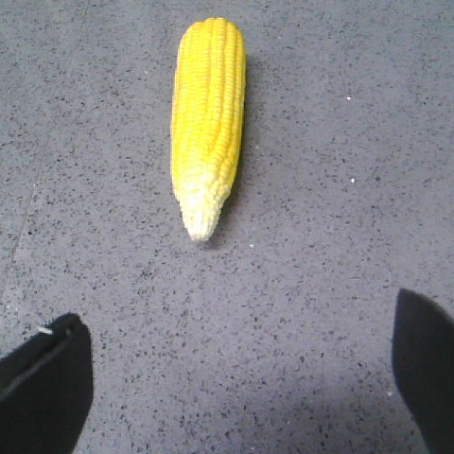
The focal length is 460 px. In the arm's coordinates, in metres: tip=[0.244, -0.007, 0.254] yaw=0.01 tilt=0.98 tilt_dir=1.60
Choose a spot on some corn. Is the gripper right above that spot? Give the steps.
Corn: at (211, 66)
Going straight down, the gripper lands at: (257, 447)
Error right in the picture ≈ -0.023 m
Error up in the picture ≈ 0.229 m
Picture right, in the arm's axes = (cos(yaw), sin(yaw)) = (cos(0.01), sin(0.01)) = (1.000, 0.010)
Picture up, in the arm's axes = (-sin(yaw), cos(yaw)) = (-0.010, 1.000)
Move = error right × picture right + error up × picture up = -0.023 × (1.000, 0.010) + 0.229 × (-0.010, 1.000) = (-0.025, 0.229) m
New position = tip + move = (0.244, -0.007) + (-0.025, 0.229) = (0.219, 0.222) m
Distance to move = √((-0.025)² + 0.229²) = 0.230 m
Lined up (within 0.02 m)? 0.230 ≥ 0.02, so no
